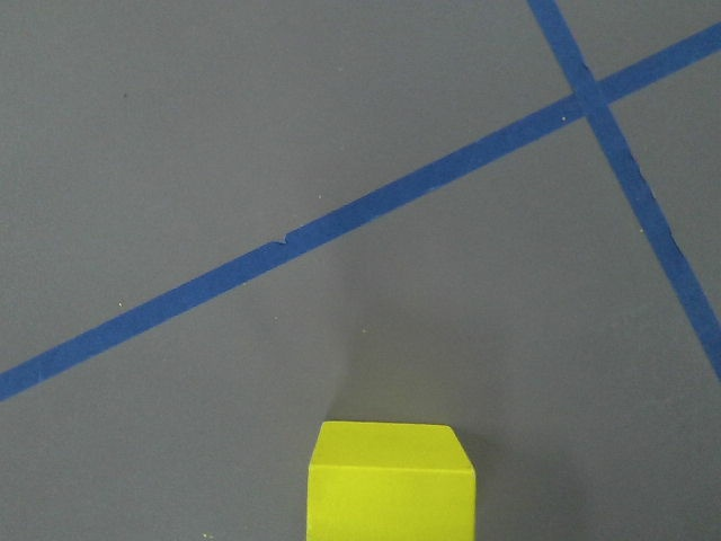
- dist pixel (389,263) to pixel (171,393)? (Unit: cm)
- 9.8 cm.
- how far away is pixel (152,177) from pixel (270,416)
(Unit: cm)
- 10.4 cm.
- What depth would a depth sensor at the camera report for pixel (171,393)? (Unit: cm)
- 20.3 cm.
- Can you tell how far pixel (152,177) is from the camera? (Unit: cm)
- 20.4 cm.
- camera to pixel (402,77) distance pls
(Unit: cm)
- 20.4 cm.
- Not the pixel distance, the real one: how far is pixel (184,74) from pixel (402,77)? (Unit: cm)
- 8.5 cm.
